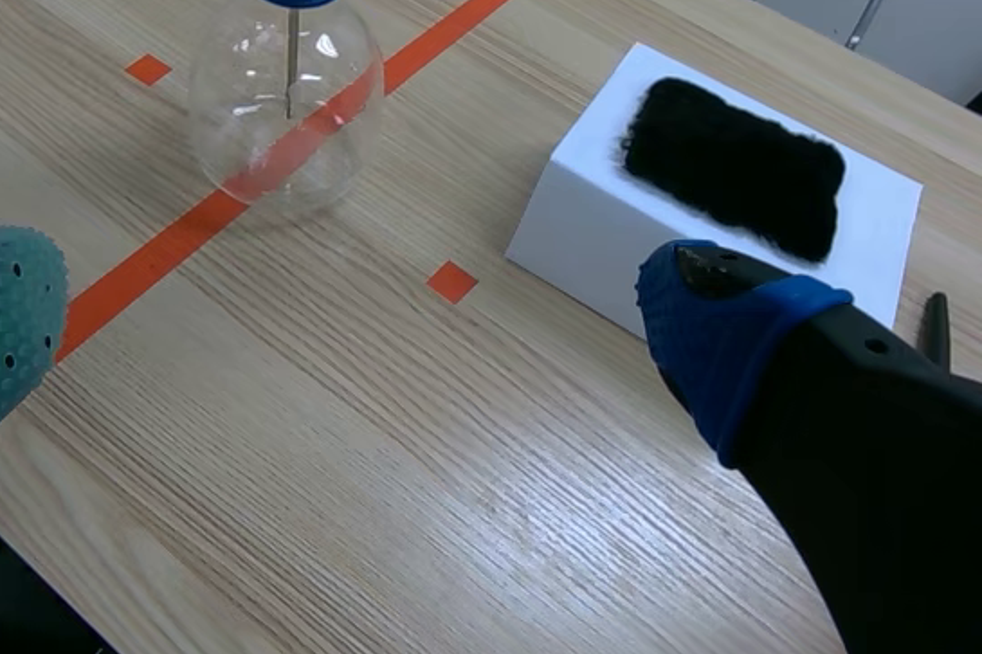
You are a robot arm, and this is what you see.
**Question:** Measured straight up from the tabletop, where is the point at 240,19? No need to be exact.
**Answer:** Measured up from the tabletop, the point at 240,19 is at 9 centimetres.

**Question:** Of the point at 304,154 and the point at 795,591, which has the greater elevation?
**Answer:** The one that's higher is the point at 304,154.

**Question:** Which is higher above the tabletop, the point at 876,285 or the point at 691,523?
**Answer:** The one that's higher is the point at 876,285.

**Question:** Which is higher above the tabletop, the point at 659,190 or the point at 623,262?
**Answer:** The one that's higher is the point at 659,190.

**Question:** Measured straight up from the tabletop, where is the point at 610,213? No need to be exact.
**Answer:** The point at 610,213 is 7 centimetres above the tabletop.

